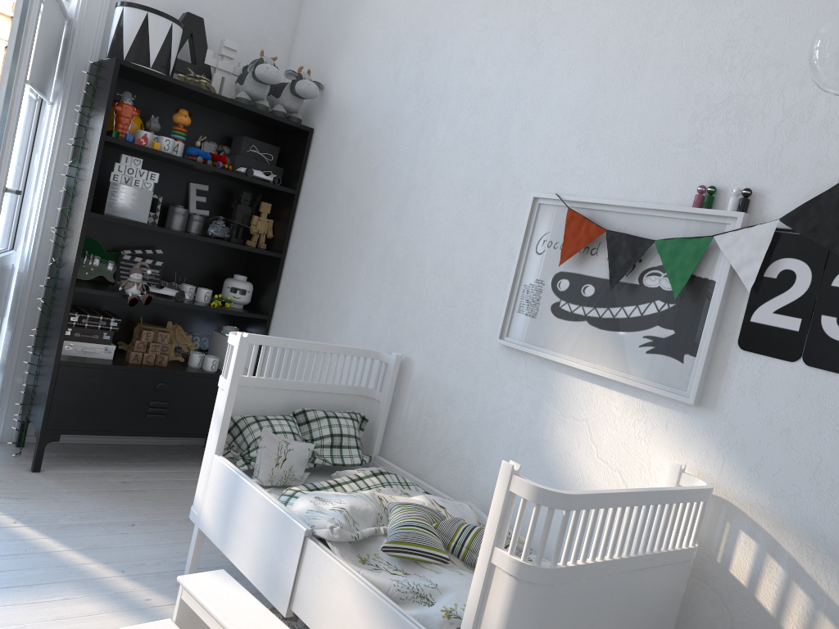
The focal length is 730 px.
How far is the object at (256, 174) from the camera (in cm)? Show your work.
Opposite edges: (236, 168), (281, 182)
Real span ~ 21.5 cm
Span in the image = sqrt((281 - 236)**2 + (182 - 168)**2) = 47 px
Distance from the camera = focal length * real span / span in the image = 730 * 21.5 / 47 = 333.9 cm
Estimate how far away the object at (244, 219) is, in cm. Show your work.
Opposite edges: (250, 192), (231, 242)
Real span ~ 25.5 cm
Span in the image = sqrt((250 - 231)**2 + (242 - 192)**2) = 53 px
Distance from the camera = focal length * real span / span in the image = 730 * 25.5 / 53 = 351.2 cm
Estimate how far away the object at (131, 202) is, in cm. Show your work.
Opposite edges: (107, 197), (150, 207)
Real span ~ 18.6 cm
Span in the image = sqrt((150 - 107)**2 + (207 - 197)**2) = 44 px
Distance from the camera = focal length * real span / span in the image = 730 * 18.6 / 44 = 308.6 cm
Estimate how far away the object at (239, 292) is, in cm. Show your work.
Opposite edges: (237, 274), (237, 309)
Real span ~ 16.9 cm
Span in the image = 309 - 274 = 35 px
Distance from the camera = focal length * real span / span in the image = 730 * 16.9 / 35 = 352.5 cm
